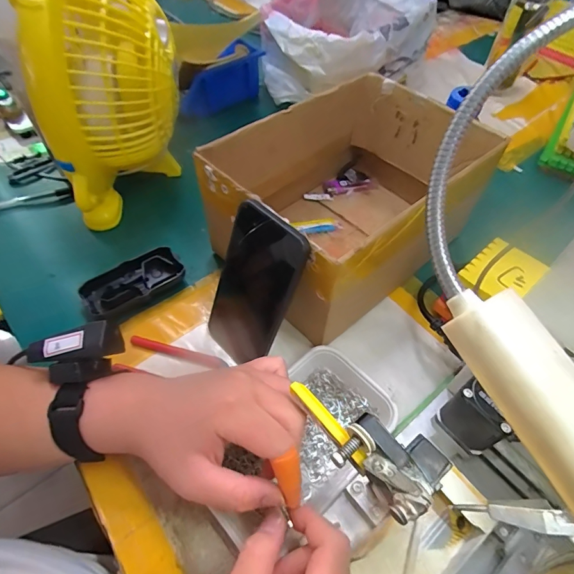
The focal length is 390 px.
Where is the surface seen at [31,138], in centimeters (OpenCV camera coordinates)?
(-42.3, -24.5, 63.9)

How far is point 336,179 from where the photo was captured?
566mm

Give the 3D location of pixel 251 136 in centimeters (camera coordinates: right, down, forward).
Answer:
(-3.7, -15.7, 40.3)

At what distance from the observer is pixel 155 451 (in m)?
0.276

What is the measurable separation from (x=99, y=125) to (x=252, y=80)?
393mm

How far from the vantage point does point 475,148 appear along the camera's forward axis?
43.1 centimetres

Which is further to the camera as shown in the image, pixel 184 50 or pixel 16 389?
pixel 184 50

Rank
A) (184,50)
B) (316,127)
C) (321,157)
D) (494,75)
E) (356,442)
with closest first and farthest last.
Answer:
(494,75)
(356,442)
(316,127)
(321,157)
(184,50)

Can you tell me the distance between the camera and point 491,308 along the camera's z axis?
4.40 inches

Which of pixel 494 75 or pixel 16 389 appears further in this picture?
pixel 16 389

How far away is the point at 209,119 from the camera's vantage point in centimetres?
70.1

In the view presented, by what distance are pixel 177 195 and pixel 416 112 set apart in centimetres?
33.6

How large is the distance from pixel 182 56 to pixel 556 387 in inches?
28.66

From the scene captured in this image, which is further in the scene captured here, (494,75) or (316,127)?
(316,127)

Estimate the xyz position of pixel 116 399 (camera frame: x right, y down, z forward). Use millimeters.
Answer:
(-131, 86, 297)

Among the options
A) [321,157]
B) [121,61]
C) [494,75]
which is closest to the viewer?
[494,75]

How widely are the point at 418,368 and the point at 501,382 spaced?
30.6 centimetres

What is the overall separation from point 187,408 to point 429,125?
1.372 ft

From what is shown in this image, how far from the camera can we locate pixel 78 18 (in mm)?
354

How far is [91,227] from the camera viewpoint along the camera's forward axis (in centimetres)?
50.4

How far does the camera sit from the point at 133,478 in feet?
1.094

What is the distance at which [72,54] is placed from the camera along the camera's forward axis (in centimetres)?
37.2

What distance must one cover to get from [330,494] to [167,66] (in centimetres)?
47.2
